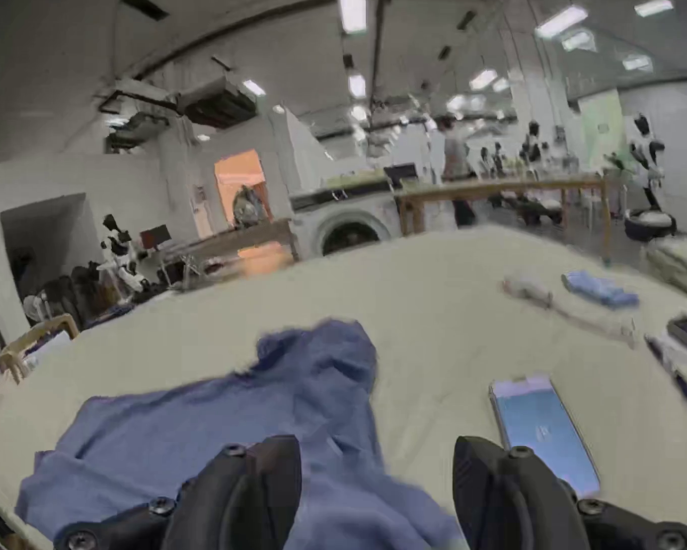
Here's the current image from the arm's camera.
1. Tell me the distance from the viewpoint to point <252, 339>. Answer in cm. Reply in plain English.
Looks like 60.2 cm.
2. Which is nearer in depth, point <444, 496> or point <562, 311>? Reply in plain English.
The closer one is point <444, 496>.
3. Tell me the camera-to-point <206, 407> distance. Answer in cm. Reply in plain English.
I'd say 38.4 cm.
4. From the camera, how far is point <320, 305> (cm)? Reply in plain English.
70.7 cm.
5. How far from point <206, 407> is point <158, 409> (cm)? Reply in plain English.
Straight line: 10.9 cm.
